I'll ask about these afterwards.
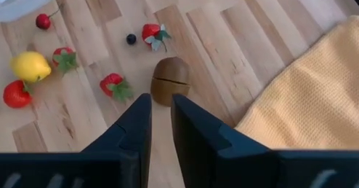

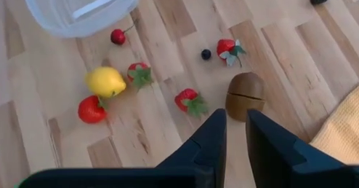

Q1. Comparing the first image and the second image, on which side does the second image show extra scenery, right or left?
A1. left

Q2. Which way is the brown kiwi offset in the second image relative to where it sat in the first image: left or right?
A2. right

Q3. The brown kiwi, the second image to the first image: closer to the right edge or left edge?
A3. left edge

